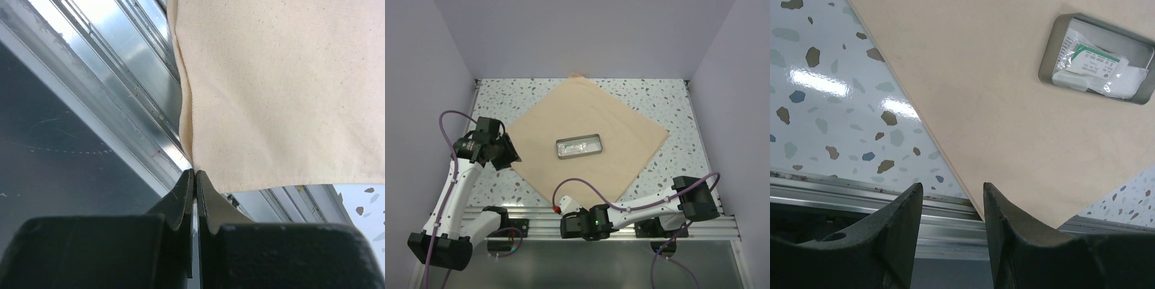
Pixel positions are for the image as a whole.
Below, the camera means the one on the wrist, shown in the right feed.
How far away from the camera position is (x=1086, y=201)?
18.50 inches

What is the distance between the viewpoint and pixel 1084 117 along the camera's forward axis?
0.380m

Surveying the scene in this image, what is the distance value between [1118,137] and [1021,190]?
206 mm

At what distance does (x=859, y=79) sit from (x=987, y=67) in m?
0.151

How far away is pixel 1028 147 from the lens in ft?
1.210

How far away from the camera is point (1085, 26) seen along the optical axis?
0.312 meters

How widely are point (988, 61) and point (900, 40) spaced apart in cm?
10.7

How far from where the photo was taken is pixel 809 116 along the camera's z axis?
257 millimetres

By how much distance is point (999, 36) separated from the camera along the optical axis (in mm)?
283

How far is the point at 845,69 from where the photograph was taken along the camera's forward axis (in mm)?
249

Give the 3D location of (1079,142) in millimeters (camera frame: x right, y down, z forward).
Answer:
(192, -7, 399)

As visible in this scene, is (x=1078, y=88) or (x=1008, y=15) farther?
(x=1078, y=88)

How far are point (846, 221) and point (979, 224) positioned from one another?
0.209 m

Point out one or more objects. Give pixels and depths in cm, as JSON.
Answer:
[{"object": "tray", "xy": [1047, 60], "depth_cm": 30.7}]

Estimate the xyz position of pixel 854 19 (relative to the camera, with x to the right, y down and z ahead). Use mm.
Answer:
(-113, -128, 234)

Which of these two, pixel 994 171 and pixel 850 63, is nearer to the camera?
pixel 850 63

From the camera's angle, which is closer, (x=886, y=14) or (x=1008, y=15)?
(x=886, y=14)

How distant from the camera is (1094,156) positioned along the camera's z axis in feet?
1.396
